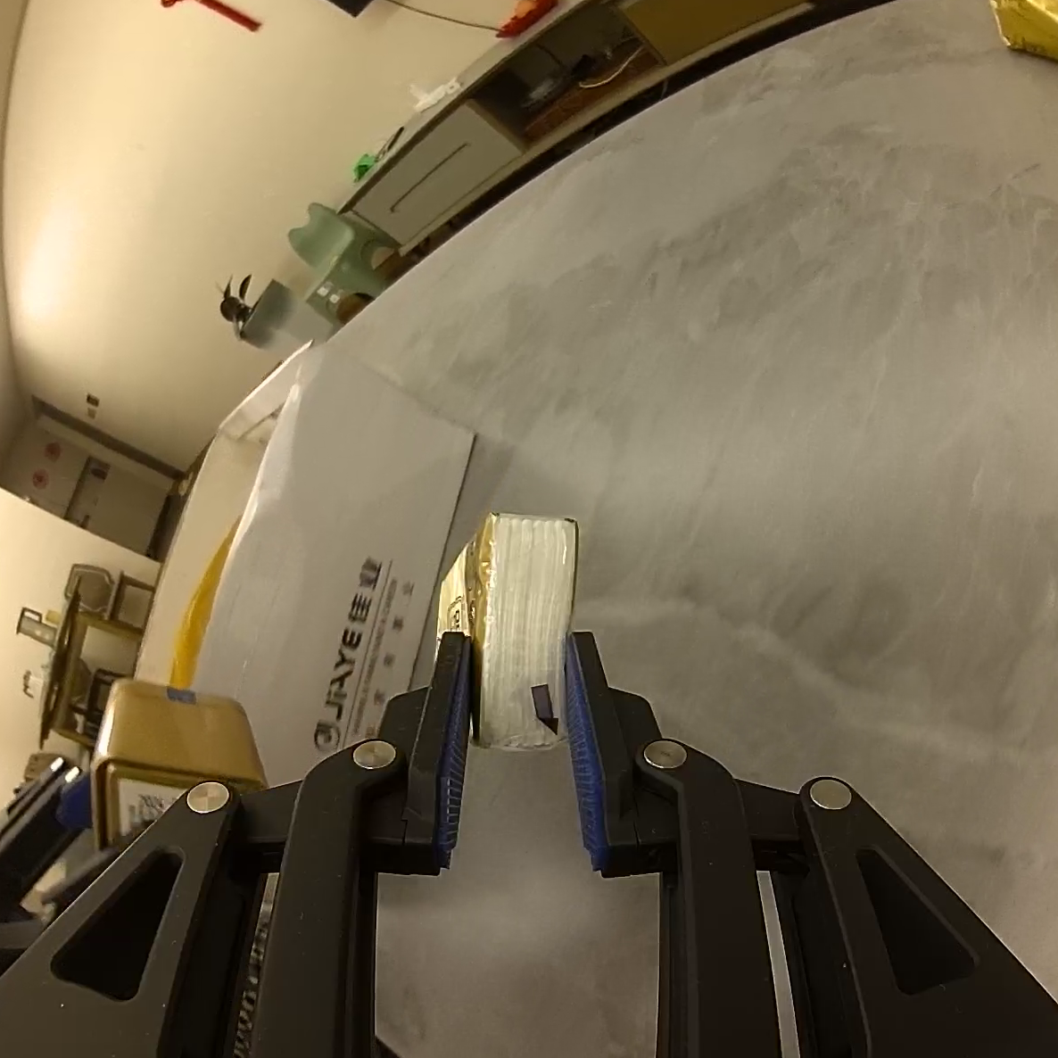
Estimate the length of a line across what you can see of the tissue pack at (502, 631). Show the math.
Real size ≈ 5.3 cm
Edges: (492, 748), (514, 513)
Size in the image = sqrt((514 - 492)^2 + (748 - 513)^2) = 236 px
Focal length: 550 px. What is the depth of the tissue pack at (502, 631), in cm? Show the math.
Depth = focal length * real size / size in the image = 550 * 5.3 / 236 = 12.4 cm
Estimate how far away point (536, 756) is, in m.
0.217
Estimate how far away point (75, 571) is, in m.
3.474
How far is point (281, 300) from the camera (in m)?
2.294
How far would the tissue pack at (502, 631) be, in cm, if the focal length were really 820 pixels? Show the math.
Depth = focal length * real size / size in the image = 820 * 5.3 / 236 = 18.4 cm
